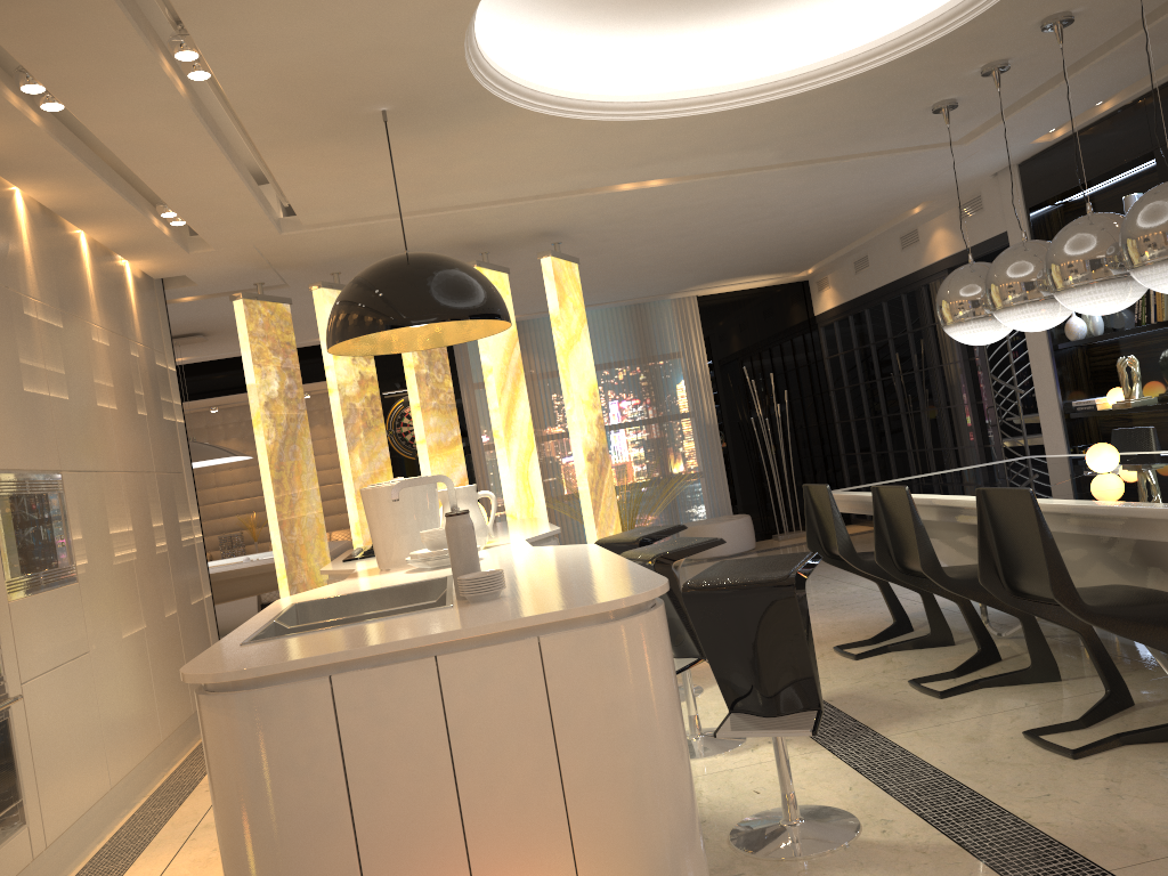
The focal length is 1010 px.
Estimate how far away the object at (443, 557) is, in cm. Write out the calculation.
Opposite edges: (406, 557), (486, 557)
Real size ≈ 27.7 cm
Apparent size = 486 - 406 = 80 px
Distance = focal length * real size / apparent size = 1010 * 27.7 / 80 = 349.7 cm
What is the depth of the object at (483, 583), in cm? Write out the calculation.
Opposite edges: (457, 590), (505, 581)
Real size ≈ 11.4 cm
Apparent size = sqrt((505 - 457)^2 + (590 - 581)^2) = 49 px
Distance = focal length * real size / apparent size = 1010 * 11.4 / 49 = 235.0 cm
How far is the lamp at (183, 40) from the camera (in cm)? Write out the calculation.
Opposite edges: (176, 26), (195, 61)
Real size ≈ 13.0 cm
Apparent size = sqrt((195 - 176)^2 + (61 - 26)^2) = 40 px
Distance = focal length * real size / apparent size = 1010 * 13.0 / 40 = 328.2 cm
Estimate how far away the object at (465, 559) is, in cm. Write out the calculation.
Opposite edges: (446, 514), (460, 595)
Real size ≈ 20.0 cm
Apparent size = sqrt((460 - 446)^2 + (595 - 514)^2) = 82 px
Distance = focal length * real size / apparent size = 1010 * 20.0 / 82 = 246.3 cm
